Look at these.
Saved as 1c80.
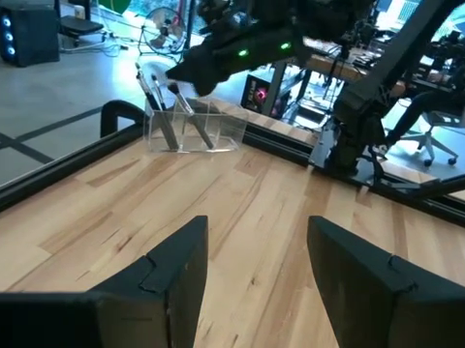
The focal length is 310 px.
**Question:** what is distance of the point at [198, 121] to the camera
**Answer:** 56.5 centimeters.

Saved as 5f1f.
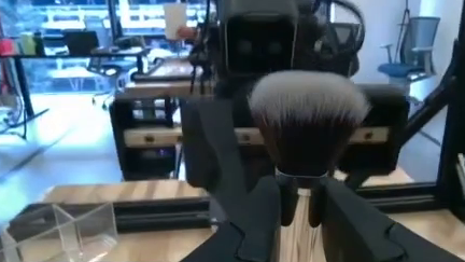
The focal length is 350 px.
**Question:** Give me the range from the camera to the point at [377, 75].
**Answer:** 400.9 centimeters.

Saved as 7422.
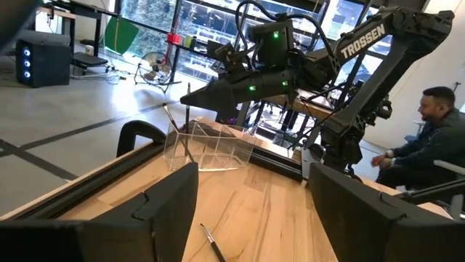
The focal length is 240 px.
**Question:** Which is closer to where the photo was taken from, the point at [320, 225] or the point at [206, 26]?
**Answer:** The point at [320, 225].

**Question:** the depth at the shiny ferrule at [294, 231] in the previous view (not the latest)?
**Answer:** 10.4 centimeters.

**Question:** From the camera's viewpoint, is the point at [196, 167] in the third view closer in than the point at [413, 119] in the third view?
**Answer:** Yes.

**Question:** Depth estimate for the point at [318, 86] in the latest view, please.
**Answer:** 43.0 centimeters.

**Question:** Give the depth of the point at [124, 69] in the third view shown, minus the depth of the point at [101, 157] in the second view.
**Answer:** 83.7 centimeters.

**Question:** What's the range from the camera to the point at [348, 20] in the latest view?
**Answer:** 344.4 centimeters.

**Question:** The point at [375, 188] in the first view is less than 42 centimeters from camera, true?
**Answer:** No.

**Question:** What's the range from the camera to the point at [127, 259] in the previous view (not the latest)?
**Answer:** 52.2 centimeters.

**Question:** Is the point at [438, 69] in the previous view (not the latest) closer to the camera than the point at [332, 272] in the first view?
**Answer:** No.

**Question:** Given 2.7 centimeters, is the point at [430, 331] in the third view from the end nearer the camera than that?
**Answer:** No.

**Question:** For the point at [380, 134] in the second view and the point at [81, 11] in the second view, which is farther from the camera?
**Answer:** The point at [81, 11] in the second view.

